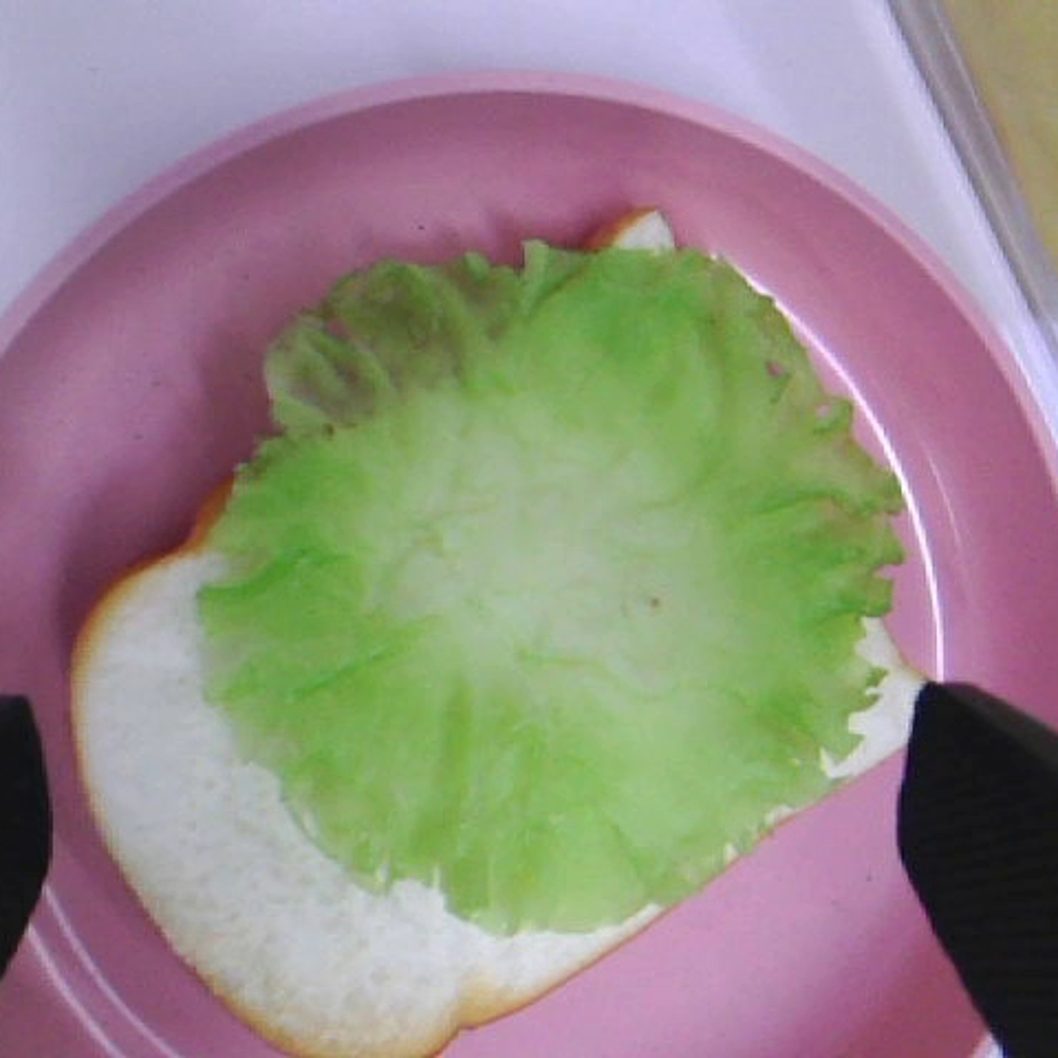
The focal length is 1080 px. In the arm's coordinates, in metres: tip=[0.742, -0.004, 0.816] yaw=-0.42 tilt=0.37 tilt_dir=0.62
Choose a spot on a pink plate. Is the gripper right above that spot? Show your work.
Pink plate: pixel (109, 402)
Going straight down, the gripper lands at: (400, 663)
Gap right in the picture ≈ -0.047 m
Gap up in the picture ≈ 0.041 m
Picture right, in the arm's axes = (cos(yaw), sin(yaw)) = (cos(-0.42), sin(-0.42)) = (0.913, -0.408)
Picture up, in the arm's axes = (-sin(yaw), cos(yaw)) = (0.408, 0.913)
Move = gap right × picture right + gap up × picture up = -0.047 × (0.913, -0.408) + 0.041 × (0.408, 0.913) = (-0.026, 0.057) m
Target = tip + move = (0.742, -0.004) + (-0.026, 0.057) = (0.716, 0.053) m
Length of the move = √((-0.026)² + 0.057²) = 0.063 m
Lined up (within 0.02 m)? 0.063 ≥ 0.02, so no
